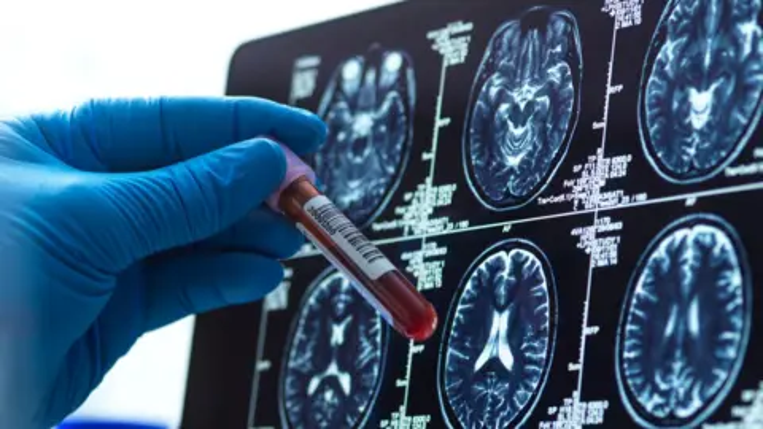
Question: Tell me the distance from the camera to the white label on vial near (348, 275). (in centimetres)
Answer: about 57 centimetres

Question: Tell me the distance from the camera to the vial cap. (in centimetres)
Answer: about 60 centimetres

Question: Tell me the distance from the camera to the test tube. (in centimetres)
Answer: about 56 centimetres

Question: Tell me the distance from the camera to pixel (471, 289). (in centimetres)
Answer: about 59 centimetres

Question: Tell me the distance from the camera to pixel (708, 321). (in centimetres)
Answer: about 53 centimetres

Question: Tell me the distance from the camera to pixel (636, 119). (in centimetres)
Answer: about 56 centimetres

